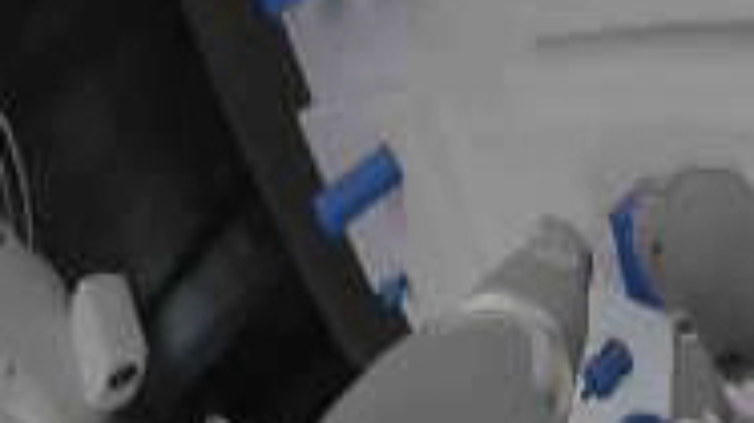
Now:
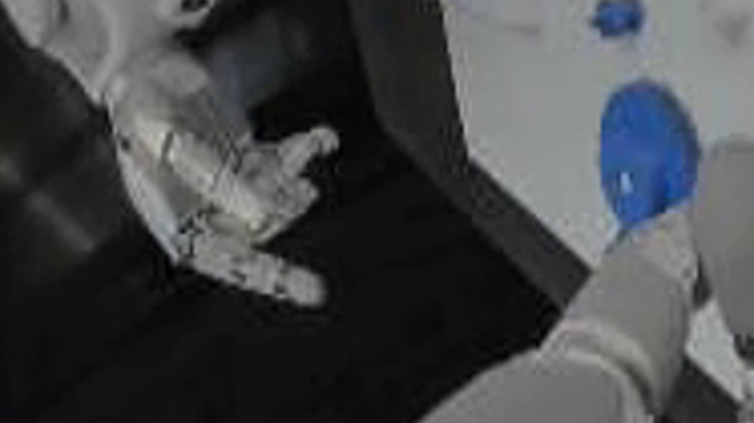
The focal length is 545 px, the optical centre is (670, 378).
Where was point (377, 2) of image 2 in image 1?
[321, 265]
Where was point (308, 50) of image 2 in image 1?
[257, 282]
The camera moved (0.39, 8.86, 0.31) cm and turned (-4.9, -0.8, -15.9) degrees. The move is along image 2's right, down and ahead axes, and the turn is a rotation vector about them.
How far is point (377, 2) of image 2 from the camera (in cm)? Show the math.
In image 1: (321, 265)
Lens distortion: too large to triangulate
Estimated depth ≈ 45.8 cm
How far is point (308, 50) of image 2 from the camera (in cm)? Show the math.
In image 1: (257, 282)
Lens distortion: too large to triangulate
Estimated depth ≈ 92.4 cm
